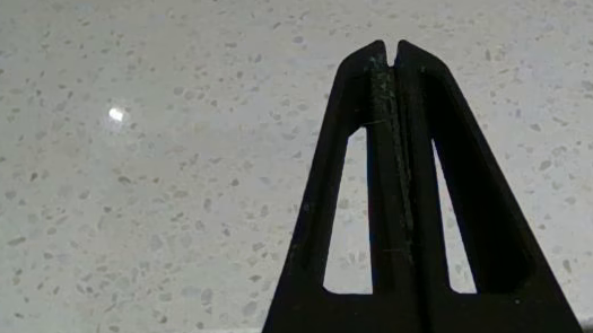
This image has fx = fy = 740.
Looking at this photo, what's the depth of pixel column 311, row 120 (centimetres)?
27.0 cm
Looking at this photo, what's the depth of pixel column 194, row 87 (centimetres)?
28.0 cm
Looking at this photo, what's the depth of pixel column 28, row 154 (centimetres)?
26.4 cm
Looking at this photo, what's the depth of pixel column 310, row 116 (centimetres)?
27.1 cm
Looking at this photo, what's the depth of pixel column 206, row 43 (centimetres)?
29.4 cm
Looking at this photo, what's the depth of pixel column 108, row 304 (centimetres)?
23.0 cm
